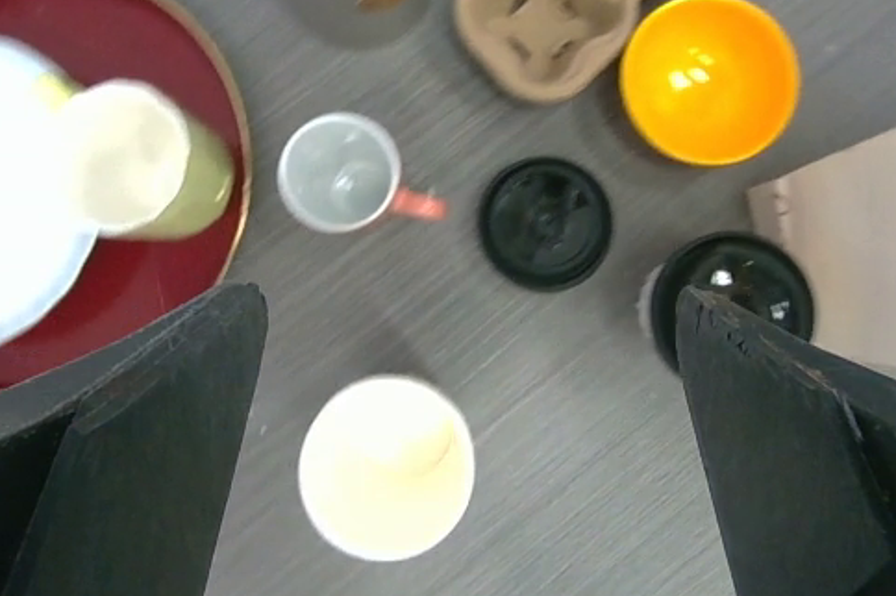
**What's the z-distance of the pink handle at (411, 204) from the camera?
(A) 43.9 centimeters (B) 25.7 centimeters**
(A)

**distance gripper fingertips→the orange bowl at (711, 67)?
(A) 84.2 centimeters (B) 39.5 centimeters (C) 381.7 centimeters (D) 179.2 centimeters**
(B)

**You're trying to reach the pink handle at (411, 204). Move left or right?
(A) right (B) left**
(B)

